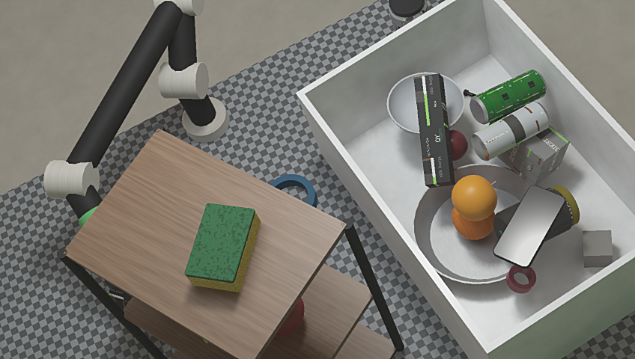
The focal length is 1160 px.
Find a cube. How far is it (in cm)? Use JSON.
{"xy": [597, 248], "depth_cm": 198.0}
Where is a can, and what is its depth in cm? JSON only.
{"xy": [508, 96], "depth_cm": 201.8}
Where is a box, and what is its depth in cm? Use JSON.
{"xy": [434, 131], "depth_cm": 203.6}
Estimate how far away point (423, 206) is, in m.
2.11
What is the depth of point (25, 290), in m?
2.25
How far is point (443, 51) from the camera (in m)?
2.19
